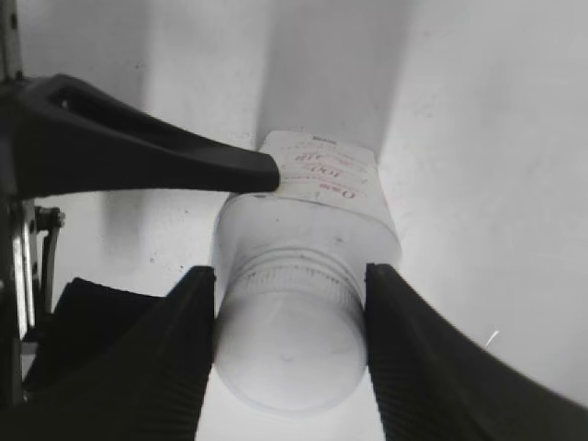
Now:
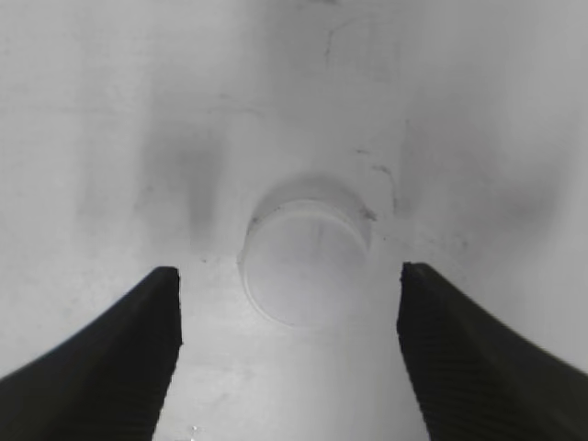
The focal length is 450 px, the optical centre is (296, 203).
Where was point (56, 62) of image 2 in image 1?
[537, 90]
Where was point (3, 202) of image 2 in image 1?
[462, 171]
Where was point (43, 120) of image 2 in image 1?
[512, 124]
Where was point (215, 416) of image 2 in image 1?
[541, 322]
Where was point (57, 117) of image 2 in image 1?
[522, 123]
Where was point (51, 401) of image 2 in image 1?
on the gripper
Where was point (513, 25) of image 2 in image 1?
out of view
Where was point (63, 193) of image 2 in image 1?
[504, 170]
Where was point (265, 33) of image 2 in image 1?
out of view
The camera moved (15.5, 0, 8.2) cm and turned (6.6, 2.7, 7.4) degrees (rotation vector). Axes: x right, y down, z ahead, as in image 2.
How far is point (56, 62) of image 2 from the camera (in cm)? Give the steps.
Match in image 1: (537, 90)
Lens distortion: small
Corrected for the turn = (537, 90) rotated by (-6.6, -2.7, -7.4) degrees = (492, 118)
Parallax in x = 492 - 56 = 436 px
Pixels from centre = 492 - 296 = 196 px
Depth = (focal length * move right - pixels from centre * move ahead) / parallax = (450 * 15.5 - 196 * 8.2) / 436 = (6975 - 1607.2) / 436 = 5367.8 / 436 = 12.3 cm
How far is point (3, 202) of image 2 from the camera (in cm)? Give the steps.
Match in image 1: (462, 171)
Lens distortion: small
Corrected for the turn = (462, 171) rotated by (-6.6, -2.7, -7.4) degrees = (436, 204)
Parallax in x = 436 - 3 = 433 px
Pixels from centre = 436 - 296 = 140 px
Depth = (focal length * move right - pixels from centre * move ahead) / parallax = (450 * 15.5 - 140 * 8.2) / 433 = (6975 - 1148) / 433 = 5827 / 433 = 13.5 cm
